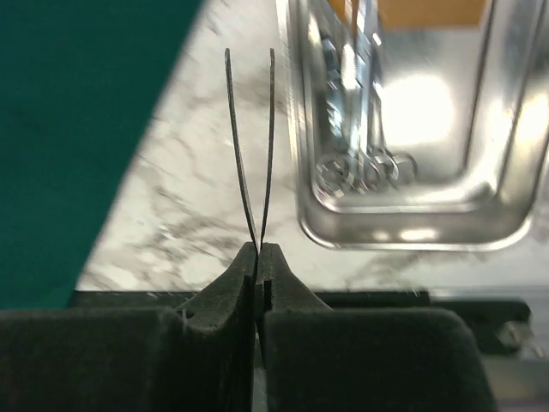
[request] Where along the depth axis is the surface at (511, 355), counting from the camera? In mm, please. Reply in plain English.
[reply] Depth: 340 mm.
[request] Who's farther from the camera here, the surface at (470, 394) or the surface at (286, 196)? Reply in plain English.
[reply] Probably the surface at (286, 196).
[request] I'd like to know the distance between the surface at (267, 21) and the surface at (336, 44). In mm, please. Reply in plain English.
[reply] It comes to 50 mm.
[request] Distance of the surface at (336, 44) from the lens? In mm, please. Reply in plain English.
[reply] Roughly 226 mm from the viewpoint.
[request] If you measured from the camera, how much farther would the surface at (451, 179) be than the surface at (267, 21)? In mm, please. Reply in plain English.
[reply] Roughly 34 mm farther from the camera.
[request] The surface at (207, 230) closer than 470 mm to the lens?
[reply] yes
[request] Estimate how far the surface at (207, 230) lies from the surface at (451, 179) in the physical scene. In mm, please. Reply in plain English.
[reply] I get 218 mm.
